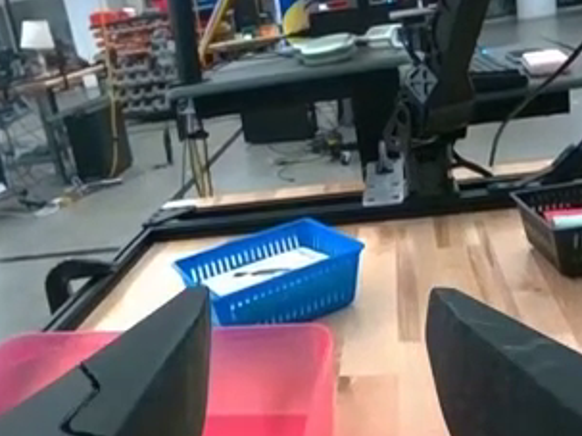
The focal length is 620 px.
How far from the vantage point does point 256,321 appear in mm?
583

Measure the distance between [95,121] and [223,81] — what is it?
280.7cm

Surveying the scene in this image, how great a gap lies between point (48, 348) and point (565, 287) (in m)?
0.458

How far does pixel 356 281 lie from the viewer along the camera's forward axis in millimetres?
614

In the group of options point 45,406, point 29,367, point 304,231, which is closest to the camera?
point 45,406

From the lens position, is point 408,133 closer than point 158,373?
No

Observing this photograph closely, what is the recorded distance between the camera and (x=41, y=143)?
160.24 inches

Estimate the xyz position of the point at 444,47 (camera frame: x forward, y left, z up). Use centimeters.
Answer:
(66.8, -16.3, 18.3)

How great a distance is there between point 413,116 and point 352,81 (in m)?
0.352

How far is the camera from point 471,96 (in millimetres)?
698

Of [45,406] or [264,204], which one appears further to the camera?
[264,204]

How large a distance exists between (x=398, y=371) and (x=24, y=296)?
230.1 centimetres

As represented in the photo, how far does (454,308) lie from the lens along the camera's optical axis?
9.6 centimetres

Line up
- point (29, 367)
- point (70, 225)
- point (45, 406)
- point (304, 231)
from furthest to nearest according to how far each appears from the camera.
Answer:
point (70, 225)
point (304, 231)
point (29, 367)
point (45, 406)

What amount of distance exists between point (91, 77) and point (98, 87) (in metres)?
0.078

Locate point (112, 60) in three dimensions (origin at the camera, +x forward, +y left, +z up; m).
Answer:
(3.931, 1.152, 1.014)

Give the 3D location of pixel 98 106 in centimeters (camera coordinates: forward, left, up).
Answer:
(375.9, 118.3, 68.5)

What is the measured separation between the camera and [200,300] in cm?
9.9

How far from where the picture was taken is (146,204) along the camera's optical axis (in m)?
3.244

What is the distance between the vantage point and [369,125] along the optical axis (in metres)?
1.102

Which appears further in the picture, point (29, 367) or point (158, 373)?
point (29, 367)

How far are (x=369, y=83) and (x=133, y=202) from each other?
96.09 inches

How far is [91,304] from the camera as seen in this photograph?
27.21 inches
